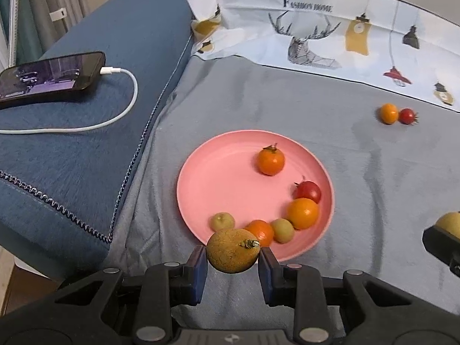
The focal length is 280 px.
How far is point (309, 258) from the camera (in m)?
0.32
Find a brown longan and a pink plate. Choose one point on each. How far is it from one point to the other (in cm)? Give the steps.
Brown longan: at (233, 250), depth ≈ 13.5 cm
Pink plate: at (211, 175), depth ≈ 37.0 cm
Gap across the image ≈ 5.5 cm
Depth gap = 37.0 - 13.5 = 23.5 cm
Total distance = sqrt(gap across the image^2 + depth gap^2) = sqrt(5.5^2 + 23.5^2) = 24.1 cm
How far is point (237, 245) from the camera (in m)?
0.14
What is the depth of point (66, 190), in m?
0.22
